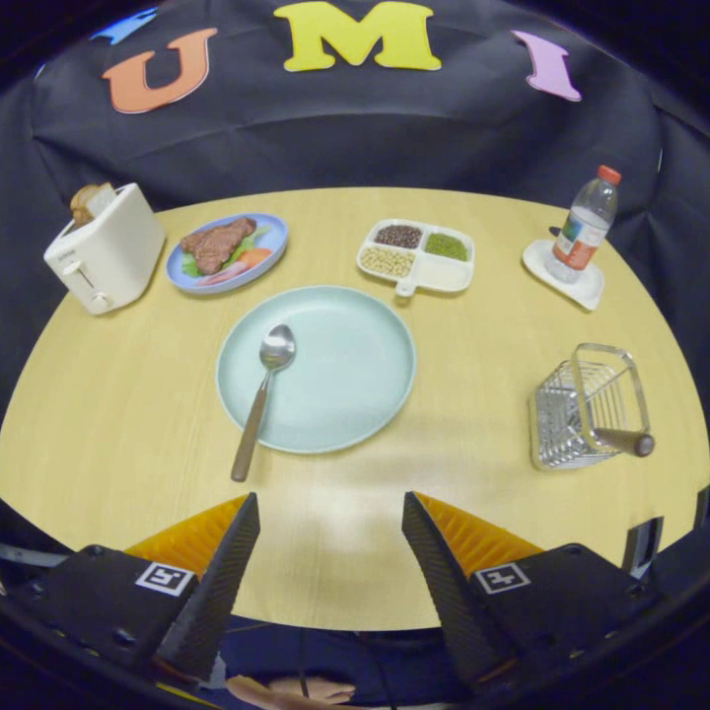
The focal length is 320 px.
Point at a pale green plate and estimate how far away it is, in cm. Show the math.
Location: (351, 370)
Endpoints: (218, 387), (415, 351)
Size in pixels = √((415 − 218)² + (387 − 351)²) = 200 px
Actual size ≈ 20.2 cm
Distance from the camera = focal length × actual size ÷ size in pixels = 320 × 20.2 ÷ 200 = 32.3 cm
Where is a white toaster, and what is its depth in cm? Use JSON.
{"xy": [106, 252], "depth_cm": 30.5}
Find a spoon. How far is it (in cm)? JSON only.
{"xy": [262, 393], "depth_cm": 28.7}
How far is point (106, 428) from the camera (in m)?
0.303
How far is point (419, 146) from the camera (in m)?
0.548
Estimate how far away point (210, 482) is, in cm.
26.6
